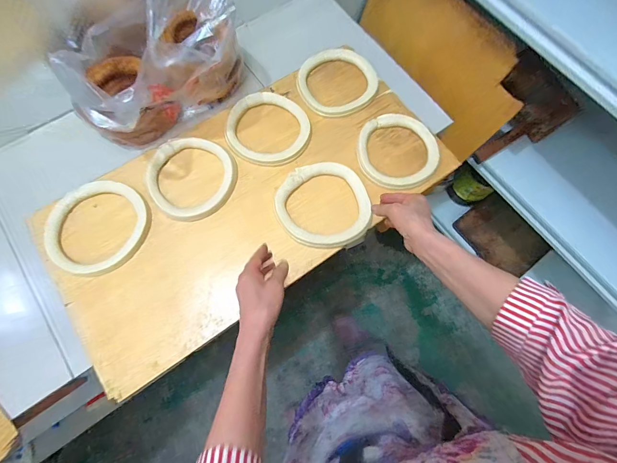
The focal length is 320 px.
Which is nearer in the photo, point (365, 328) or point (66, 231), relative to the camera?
point (66, 231)

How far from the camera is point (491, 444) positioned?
0.796ft

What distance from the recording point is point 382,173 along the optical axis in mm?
670

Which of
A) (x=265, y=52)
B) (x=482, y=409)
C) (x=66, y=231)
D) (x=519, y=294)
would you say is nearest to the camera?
(x=519, y=294)

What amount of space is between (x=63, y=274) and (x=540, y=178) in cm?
134.0

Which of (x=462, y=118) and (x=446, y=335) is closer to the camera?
(x=462, y=118)

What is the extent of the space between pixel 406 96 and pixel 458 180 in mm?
653

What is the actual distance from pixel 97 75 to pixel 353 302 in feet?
3.669

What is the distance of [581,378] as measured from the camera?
0.294m

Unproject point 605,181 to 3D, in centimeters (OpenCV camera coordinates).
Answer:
(88.3, -14.9, 95.0)

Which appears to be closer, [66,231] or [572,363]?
[572,363]

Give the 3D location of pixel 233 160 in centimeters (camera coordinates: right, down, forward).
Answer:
(-16.0, -15.1, 68.1)

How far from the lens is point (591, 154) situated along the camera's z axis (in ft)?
3.117

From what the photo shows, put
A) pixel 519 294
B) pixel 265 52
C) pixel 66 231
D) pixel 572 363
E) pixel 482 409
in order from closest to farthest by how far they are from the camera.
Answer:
pixel 572 363 < pixel 519 294 < pixel 66 231 < pixel 265 52 < pixel 482 409

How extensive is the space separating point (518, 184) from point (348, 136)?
77.1 cm

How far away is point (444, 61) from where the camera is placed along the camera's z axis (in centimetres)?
97.0

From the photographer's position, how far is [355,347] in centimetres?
130.8

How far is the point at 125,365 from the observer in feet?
1.838

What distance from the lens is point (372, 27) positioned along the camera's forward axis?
1033 millimetres

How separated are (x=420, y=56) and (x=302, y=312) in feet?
3.354

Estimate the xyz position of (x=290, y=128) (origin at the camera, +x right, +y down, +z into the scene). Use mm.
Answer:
(-41, -227, 706)

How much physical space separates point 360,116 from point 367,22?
20.50 inches

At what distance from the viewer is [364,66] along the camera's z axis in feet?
2.483
